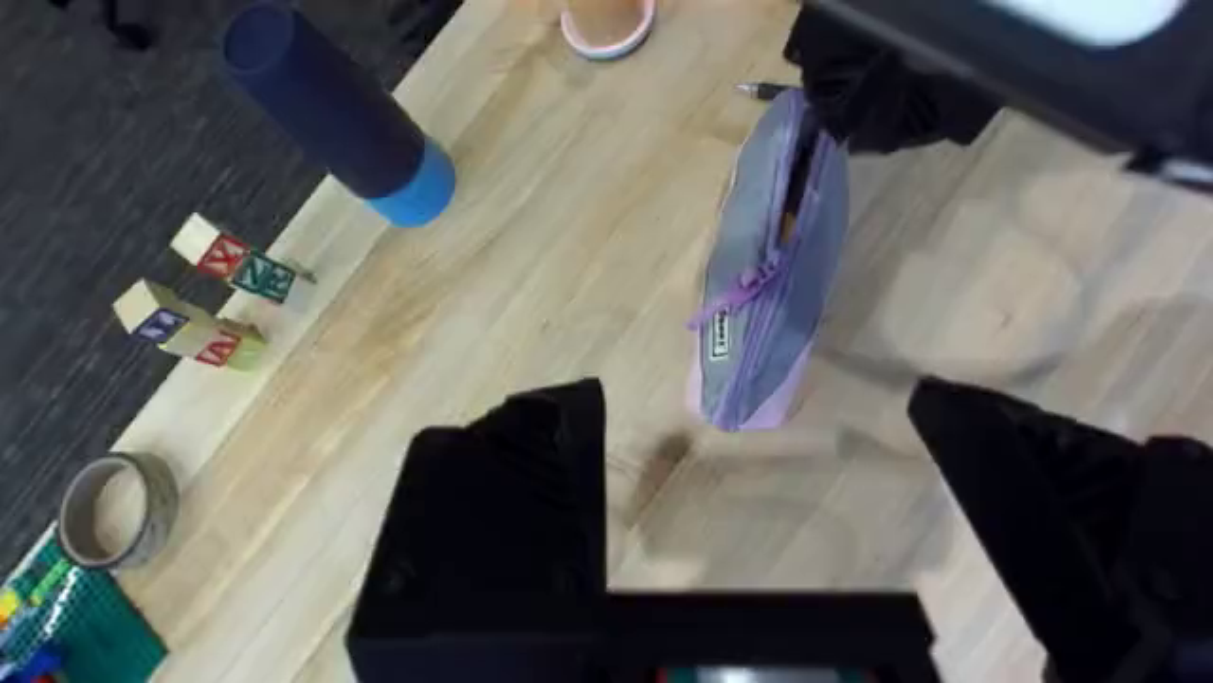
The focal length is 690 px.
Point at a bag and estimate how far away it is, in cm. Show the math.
Pixel: (772, 264)
Edge pixels: (714, 247), (832, 278)
Size in pixels = sqrt((832 - 714)^2 + (278 - 247)^2) = 122 px
True size ≈ 7.7 cm
Depth = focal length * true size / size in pixels = 690 * 7.7 / 122 = 43.5 cm
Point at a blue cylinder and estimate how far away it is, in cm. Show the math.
Pixel: (343, 120)
Edge pixels: (303, 148), (372, 80)
Size in pixels = sqrt((372 - 303)^2 + (148 - 80)^2) = 97 px
True size ≈ 6.6 cm
Depth = focal length * true size / size in pixels = 690 * 6.6 / 97 = 46.9 cm
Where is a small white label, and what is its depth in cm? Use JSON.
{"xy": [717, 353], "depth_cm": 43.8}
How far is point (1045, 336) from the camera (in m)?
0.455
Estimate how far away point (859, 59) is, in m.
0.274
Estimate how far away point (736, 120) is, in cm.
54.2
